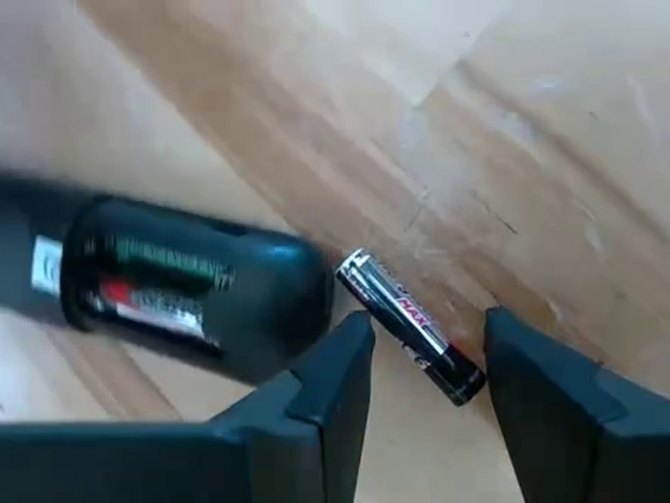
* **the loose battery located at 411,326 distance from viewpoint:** 9 centimeters
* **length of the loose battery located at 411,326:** 4 centimeters
